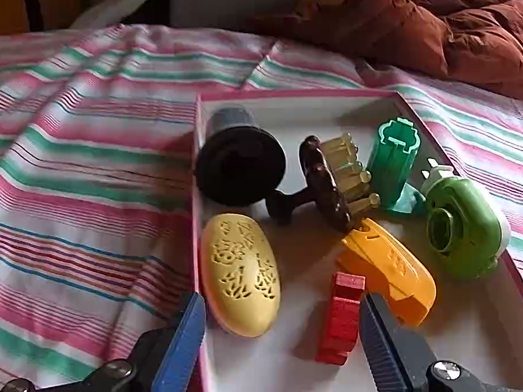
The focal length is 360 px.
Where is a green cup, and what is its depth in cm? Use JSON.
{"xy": [391, 162], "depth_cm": 22.6}
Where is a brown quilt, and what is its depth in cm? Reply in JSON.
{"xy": [459, 34], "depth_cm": 42.8}
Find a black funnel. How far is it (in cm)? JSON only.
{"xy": [239, 162], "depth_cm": 23.0}
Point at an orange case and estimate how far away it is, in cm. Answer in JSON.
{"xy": [391, 269], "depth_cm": 19.2}
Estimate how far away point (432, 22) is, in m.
0.407
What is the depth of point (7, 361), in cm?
15.7
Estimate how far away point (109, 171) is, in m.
0.274
